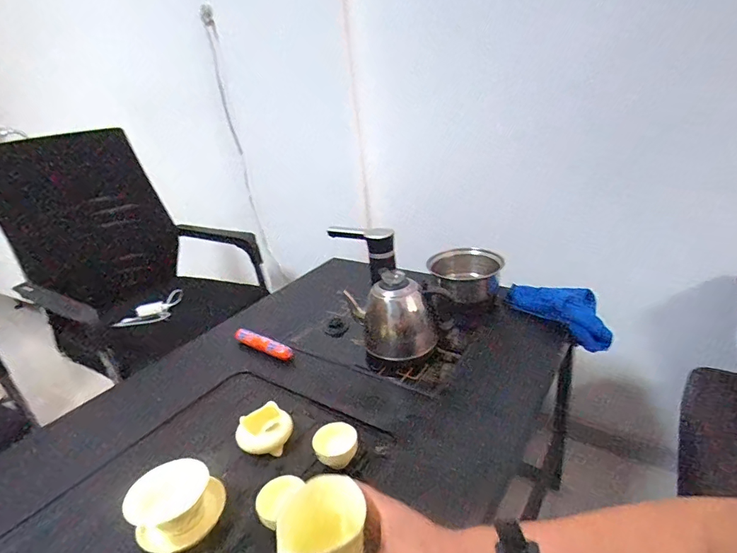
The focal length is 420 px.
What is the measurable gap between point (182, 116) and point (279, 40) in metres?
0.853

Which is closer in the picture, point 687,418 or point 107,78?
point 687,418

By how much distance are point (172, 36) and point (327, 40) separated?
32.24 inches

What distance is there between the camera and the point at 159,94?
196.8 centimetres

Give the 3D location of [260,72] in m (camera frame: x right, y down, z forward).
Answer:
(-0.381, -0.721, 1.493)

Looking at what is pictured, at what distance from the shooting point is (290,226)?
5.308ft

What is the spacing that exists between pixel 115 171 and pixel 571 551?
5.222 feet

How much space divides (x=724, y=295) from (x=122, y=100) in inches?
98.34

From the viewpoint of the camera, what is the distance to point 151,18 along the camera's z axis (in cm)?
164.3

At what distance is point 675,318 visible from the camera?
93.6 cm

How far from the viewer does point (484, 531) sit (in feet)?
1.282

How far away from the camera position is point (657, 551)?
0.333 metres

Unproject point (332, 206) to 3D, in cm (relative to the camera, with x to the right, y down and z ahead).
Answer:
(-13.0, -25.3, 153.5)

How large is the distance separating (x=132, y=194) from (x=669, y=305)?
1.608m

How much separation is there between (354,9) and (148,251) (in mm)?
1061

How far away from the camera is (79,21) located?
5.900 ft

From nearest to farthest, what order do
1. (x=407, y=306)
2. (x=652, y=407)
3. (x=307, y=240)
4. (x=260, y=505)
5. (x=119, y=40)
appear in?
(x=260, y=505)
(x=407, y=306)
(x=652, y=407)
(x=307, y=240)
(x=119, y=40)

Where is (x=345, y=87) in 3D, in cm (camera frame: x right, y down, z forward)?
(-7.0, -58.0, 129.7)

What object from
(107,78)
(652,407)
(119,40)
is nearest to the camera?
(652,407)

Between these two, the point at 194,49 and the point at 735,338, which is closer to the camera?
the point at 735,338

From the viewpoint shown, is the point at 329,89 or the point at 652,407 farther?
the point at 329,89

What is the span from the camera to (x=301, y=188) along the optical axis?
1557 millimetres

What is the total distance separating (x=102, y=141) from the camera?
1383mm
